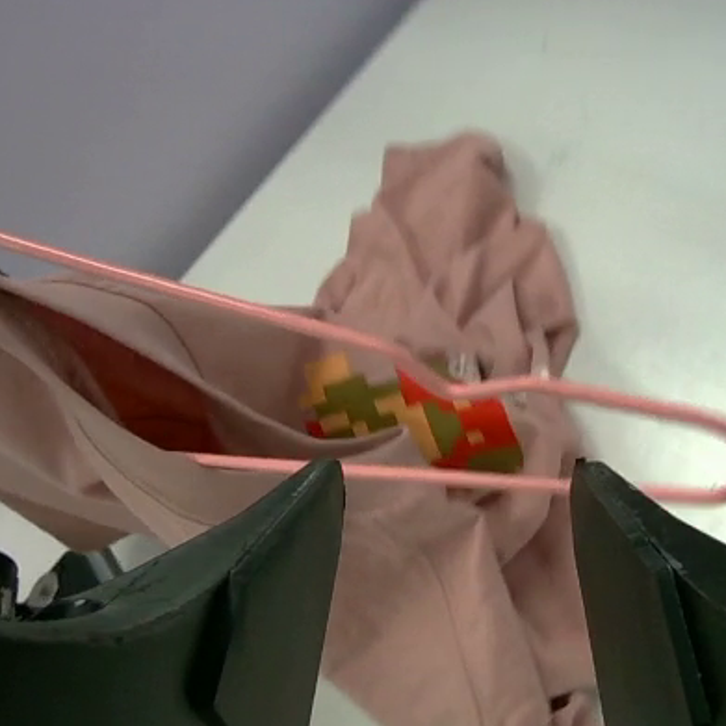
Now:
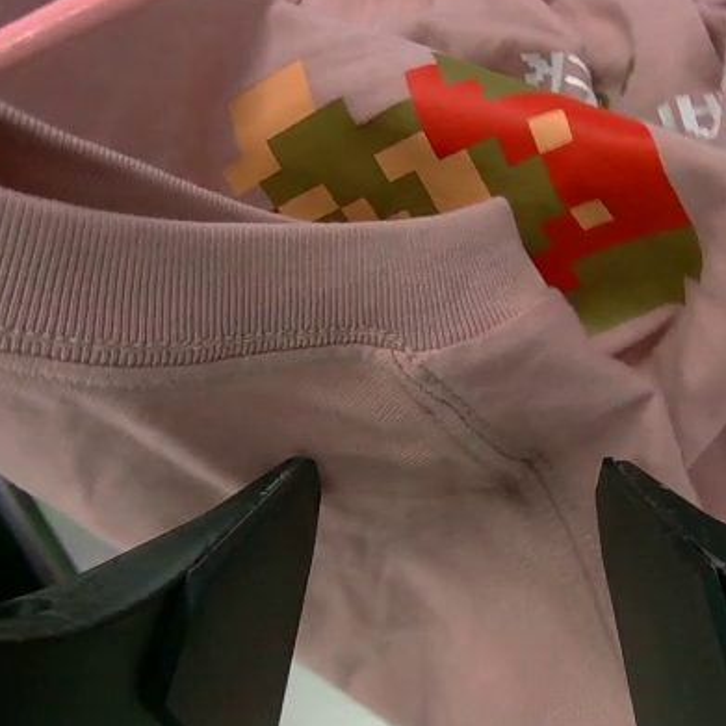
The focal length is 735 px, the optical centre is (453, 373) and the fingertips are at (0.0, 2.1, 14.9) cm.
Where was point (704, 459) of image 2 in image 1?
[515, 561]
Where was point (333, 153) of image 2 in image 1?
[353, 397]
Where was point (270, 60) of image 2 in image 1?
[329, 349]
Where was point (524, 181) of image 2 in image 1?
[446, 420]
